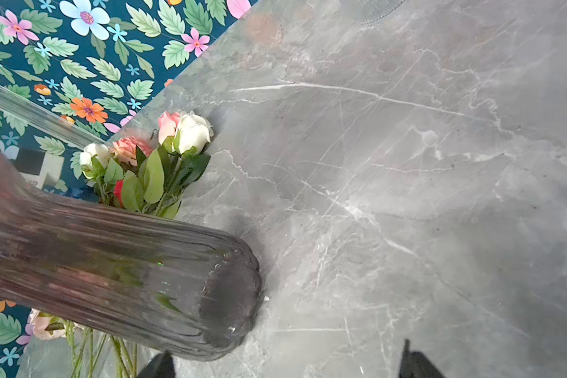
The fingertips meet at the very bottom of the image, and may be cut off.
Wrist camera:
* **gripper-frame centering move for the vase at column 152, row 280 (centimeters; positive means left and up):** [9.1, -7.3]
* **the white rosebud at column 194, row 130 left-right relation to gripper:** left
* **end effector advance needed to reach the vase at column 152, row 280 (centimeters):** 11.5
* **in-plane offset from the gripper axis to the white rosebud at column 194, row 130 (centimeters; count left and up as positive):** [11.6, -4.9]
